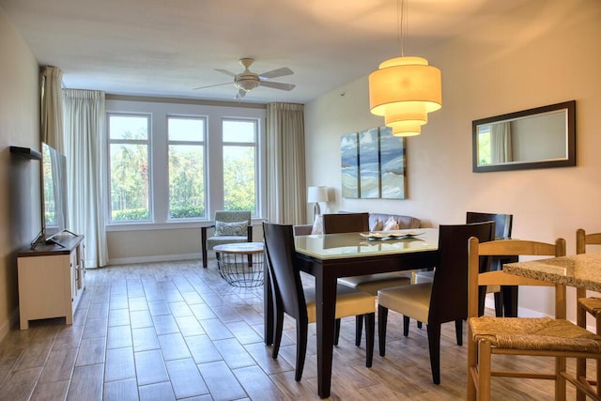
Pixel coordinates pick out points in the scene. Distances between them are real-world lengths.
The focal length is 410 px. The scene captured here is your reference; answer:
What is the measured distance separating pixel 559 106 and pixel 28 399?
13.5 ft

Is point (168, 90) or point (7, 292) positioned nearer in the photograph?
point (7, 292)

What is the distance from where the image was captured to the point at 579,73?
3135 mm

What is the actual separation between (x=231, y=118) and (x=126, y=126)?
1.78 m

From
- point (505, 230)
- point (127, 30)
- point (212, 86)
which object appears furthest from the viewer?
point (212, 86)

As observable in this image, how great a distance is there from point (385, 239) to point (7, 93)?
3.47 meters

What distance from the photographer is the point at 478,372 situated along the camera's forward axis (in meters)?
1.57

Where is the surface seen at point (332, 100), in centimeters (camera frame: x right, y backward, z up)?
(52, -669, 163)

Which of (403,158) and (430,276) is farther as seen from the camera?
(403,158)

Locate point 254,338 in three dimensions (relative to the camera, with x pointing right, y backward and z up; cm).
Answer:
(-36, -321, -107)

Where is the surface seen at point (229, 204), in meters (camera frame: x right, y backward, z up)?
(-1.28, -7.46, -0.07)

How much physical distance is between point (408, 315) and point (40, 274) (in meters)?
3.10

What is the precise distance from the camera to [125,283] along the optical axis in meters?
5.27

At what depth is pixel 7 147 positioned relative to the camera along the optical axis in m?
3.62

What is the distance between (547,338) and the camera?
146cm

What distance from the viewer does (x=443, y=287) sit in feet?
7.93

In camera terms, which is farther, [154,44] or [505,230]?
[154,44]

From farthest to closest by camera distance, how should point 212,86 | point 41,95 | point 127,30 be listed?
1. point 212,86
2. point 41,95
3. point 127,30

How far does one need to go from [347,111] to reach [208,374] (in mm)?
4586

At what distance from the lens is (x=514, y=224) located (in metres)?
3.70

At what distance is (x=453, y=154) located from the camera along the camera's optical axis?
438 centimetres

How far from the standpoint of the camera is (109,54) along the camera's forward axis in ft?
15.5

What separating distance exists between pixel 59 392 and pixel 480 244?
2414 millimetres
